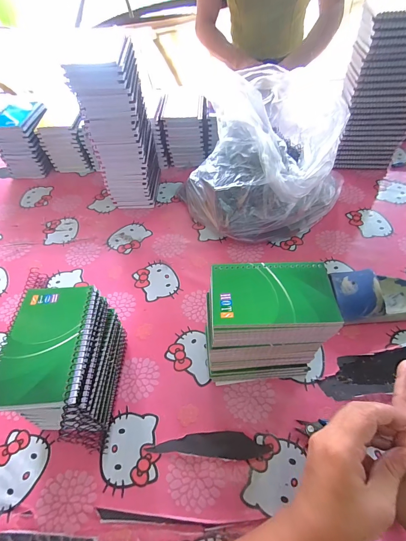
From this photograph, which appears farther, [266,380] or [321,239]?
[321,239]

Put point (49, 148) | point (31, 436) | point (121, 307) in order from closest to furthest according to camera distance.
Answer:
1. point (31, 436)
2. point (121, 307)
3. point (49, 148)

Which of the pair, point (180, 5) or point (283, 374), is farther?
point (180, 5)

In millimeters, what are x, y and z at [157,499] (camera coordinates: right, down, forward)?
(-52, 260, 325)

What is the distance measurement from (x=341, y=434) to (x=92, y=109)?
54.1 centimetres

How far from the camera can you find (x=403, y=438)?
0.25m

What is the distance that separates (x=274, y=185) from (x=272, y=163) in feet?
0.11

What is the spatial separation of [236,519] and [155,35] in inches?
72.43

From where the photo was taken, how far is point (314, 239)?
1.827 feet

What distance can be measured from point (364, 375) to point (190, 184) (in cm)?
44.3

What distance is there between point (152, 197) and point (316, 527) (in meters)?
0.59

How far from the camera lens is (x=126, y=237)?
23.09 inches

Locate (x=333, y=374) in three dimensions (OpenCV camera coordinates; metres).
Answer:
(0.183, 0.144, 0.399)

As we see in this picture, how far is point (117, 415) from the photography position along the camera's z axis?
0.38 meters

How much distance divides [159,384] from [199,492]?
134 millimetres

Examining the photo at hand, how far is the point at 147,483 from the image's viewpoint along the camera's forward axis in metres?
0.34

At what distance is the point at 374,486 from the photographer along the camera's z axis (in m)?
0.22

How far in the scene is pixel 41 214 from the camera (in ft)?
2.13

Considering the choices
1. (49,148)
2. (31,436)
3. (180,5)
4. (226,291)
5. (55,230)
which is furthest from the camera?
(180,5)

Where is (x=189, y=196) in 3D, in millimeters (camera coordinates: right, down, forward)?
(-28, -153, 589)

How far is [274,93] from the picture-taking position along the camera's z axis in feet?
1.93

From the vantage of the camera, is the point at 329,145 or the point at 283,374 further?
the point at 329,145

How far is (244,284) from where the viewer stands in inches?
12.74
